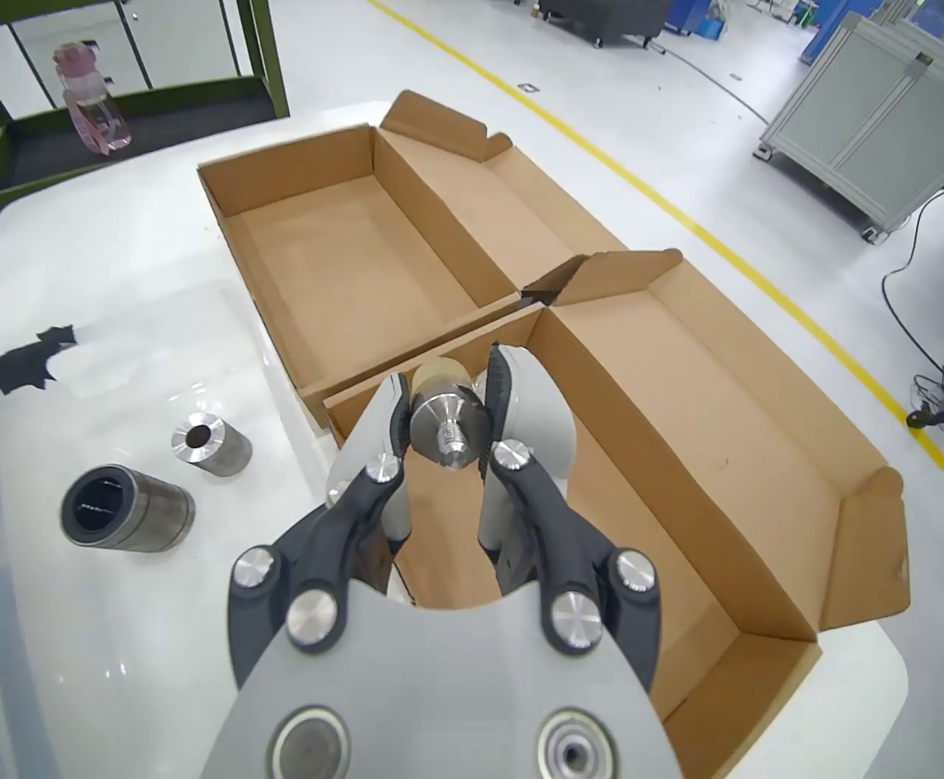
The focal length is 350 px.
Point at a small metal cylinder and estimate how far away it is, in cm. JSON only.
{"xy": [204, 442], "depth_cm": 26.2}
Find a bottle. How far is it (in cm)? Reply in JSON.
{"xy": [96, 117], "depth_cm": 69.4}
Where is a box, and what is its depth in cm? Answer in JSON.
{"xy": [372, 244], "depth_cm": 42.2}
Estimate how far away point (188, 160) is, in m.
0.470
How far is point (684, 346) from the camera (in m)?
0.384
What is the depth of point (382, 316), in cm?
37.5
